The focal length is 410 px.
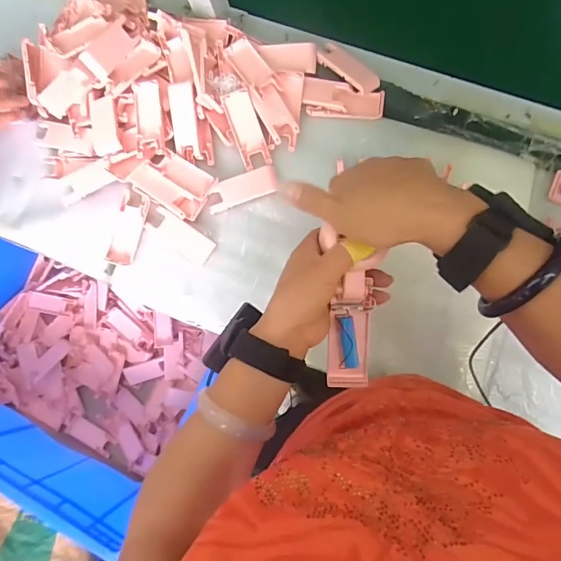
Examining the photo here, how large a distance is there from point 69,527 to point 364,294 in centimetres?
55.2

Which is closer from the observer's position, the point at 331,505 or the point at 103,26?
the point at 331,505

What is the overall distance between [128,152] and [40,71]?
0.197 meters

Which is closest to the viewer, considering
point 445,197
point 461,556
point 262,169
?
point 461,556

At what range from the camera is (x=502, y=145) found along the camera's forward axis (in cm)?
55.7

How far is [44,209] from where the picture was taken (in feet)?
1.941

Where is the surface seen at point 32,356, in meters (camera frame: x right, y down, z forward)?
(-0.510, 0.156, 0.840)

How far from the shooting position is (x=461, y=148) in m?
0.546

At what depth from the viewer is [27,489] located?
24.60 inches

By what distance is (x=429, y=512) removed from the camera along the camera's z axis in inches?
8.57

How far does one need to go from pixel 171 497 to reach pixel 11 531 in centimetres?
110.8

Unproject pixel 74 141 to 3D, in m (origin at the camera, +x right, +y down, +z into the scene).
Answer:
(-0.297, -0.201, 0.590)

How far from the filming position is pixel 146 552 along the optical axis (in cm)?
30.1

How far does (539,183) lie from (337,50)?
33.2 cm

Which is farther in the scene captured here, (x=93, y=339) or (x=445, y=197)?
(x=93, y=339)

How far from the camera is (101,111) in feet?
1.909

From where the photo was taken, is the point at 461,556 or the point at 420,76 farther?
the point at 420,76

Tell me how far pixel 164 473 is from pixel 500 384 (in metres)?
0.415

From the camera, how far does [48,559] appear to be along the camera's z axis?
3.415ft

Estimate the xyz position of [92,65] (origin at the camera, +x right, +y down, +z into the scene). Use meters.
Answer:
(-0.258, -0.295, 0.562)

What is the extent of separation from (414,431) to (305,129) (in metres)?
0.439

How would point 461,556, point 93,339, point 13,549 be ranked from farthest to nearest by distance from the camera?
point 13,549 → point 93,339 → point 461,556

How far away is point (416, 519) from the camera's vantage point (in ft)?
0.701
